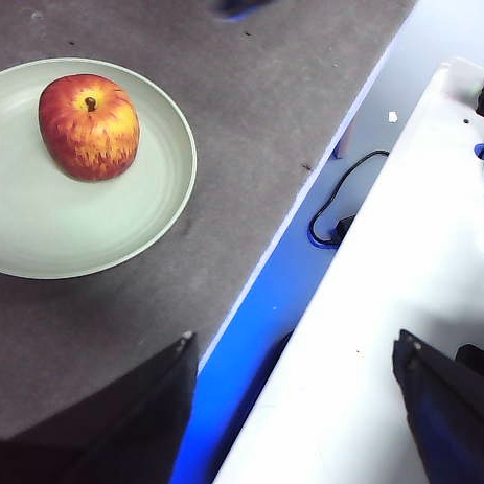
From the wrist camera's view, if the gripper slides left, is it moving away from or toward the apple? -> toward
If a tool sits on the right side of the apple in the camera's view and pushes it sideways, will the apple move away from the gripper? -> yes
